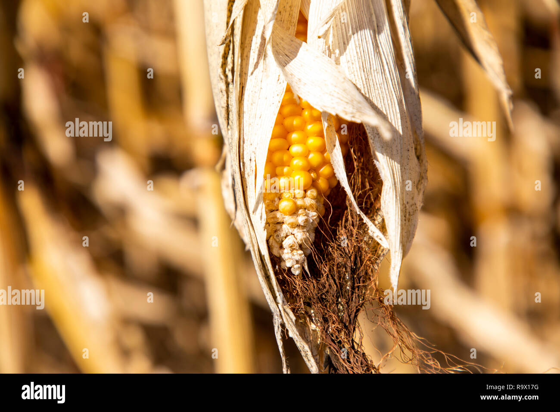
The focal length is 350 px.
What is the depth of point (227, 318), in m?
0.219
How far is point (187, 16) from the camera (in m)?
0.217
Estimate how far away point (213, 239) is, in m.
0.222
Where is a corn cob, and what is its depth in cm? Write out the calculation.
Pixel: (297, 174)
Edge pixels: (293, 273), (304, 17)
Span in pixels = √((304 - 293)² + (273 - 17)²) = 256 px
Actual span ≈ 12.0 cm
Depth = focal length × actual span / span in pixels = 350 × 12.0 / 256 = 16.4 cm
